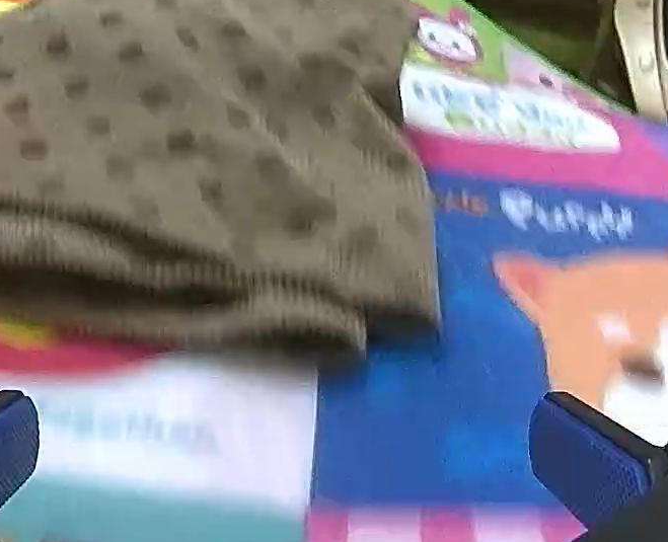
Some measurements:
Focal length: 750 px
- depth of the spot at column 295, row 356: 22 cm
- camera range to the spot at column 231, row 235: 22 cm
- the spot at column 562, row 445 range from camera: 12 cm
